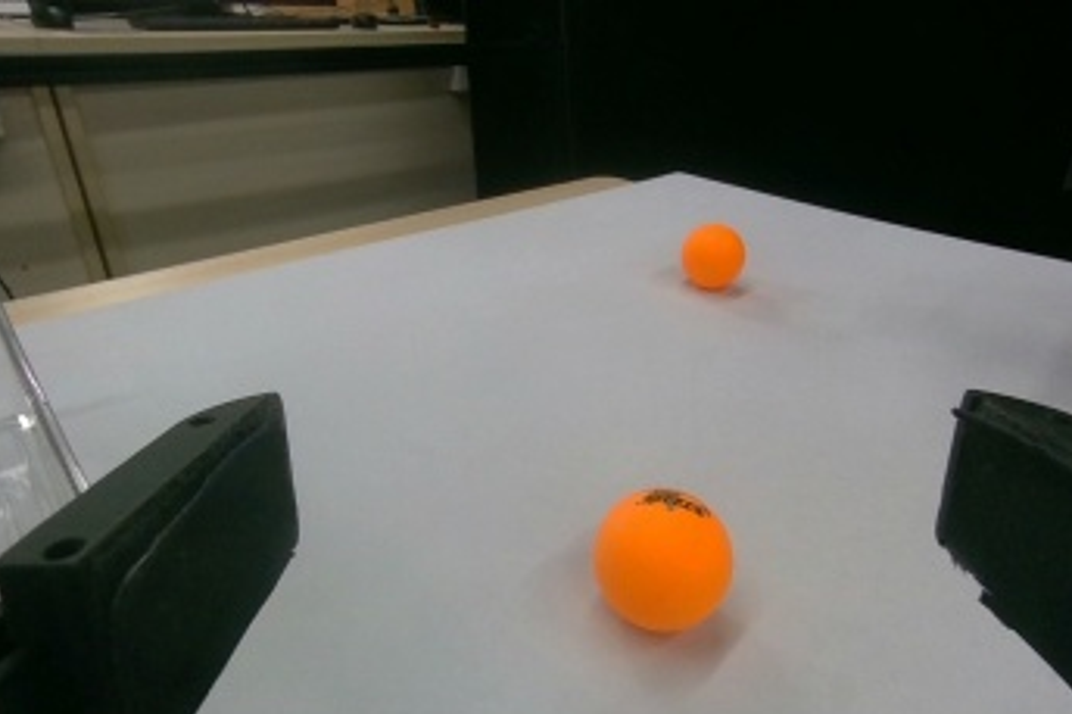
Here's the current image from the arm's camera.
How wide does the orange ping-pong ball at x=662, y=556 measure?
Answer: The orange ping-pong ball at x=662, y=556: about 1.5 inches.
